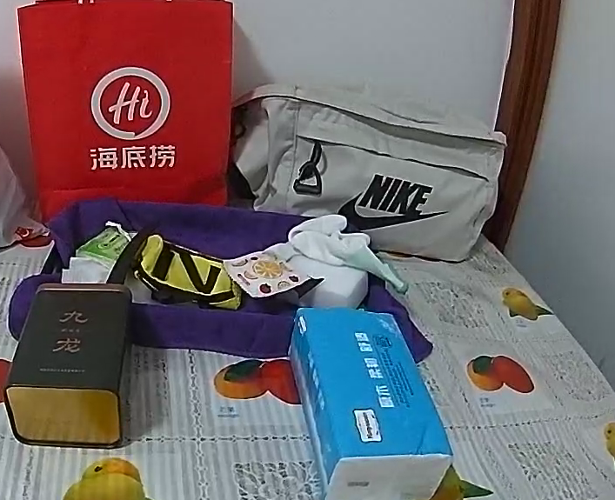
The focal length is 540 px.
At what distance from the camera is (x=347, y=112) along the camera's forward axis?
621 millimetres

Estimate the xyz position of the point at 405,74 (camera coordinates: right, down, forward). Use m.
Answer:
(0.163, -0.269, 0.786)

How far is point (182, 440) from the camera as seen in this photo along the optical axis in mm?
364

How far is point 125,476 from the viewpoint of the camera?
32.3cm

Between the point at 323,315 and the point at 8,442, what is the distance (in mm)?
266

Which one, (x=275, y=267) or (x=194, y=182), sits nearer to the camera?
(x=275, y=267)

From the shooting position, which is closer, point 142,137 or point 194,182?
point 142,137

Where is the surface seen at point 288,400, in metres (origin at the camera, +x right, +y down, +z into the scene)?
(-0.014, 0.121, 0.424)

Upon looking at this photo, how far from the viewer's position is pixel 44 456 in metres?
0.321

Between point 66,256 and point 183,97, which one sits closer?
point 66,256

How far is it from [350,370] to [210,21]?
0.392m

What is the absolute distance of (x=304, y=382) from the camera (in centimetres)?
41.5

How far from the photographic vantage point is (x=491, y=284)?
682mm

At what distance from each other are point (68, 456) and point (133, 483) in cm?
5.3

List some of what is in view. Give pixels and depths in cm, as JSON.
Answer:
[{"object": "purple towel", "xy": [207, 337], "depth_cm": 45.0}, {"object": "blue tissue pack", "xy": [368, 407], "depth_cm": 35.2}, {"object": "fruit-print pouch", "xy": [268, 272], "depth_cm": 50.9}, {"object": "grey Nike pouch", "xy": [372, 168], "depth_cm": 63.4}, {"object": "yellow-and-black cloth", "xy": [185, 276], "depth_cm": 50.1}, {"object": "red paper bag", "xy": [129, 98], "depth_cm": 54.8}]

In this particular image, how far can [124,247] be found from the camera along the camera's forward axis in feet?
1.684

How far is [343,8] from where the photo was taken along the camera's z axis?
0.705 metres

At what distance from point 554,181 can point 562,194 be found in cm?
2.6
